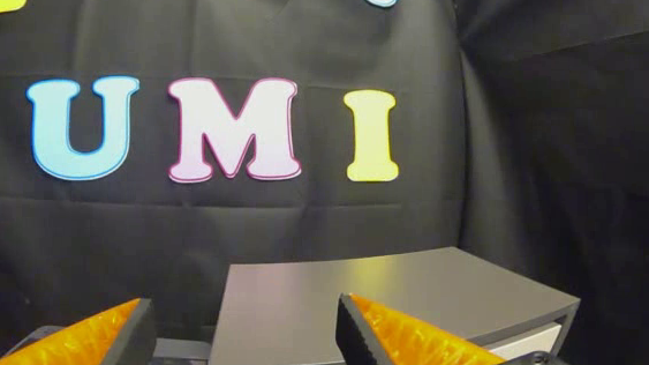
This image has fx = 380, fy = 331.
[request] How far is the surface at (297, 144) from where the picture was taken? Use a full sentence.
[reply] Looking through the camera, the surface at (297, 144) is about 104.7 centimetres away.
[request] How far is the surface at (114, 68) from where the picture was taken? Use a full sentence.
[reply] Looking through the camera, the surface at (114, 68) is about 87.7 centimetres away.
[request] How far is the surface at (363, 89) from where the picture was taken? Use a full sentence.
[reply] Looking through the camera, the surface at (363, 89) is about 110.5 centimetres away.
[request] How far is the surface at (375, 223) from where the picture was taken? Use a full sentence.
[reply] Looking through the camera, the surface at (375, 223) is about 110.0 centimetres away.
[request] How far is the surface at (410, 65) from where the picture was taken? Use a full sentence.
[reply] Looking through the camera, the surface at (410, 65) is about 113.4 centimetres away.
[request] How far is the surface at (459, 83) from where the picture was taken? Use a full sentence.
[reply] Looking through the camera, the surface at (459, 83) is about 113.1 centimetres away.
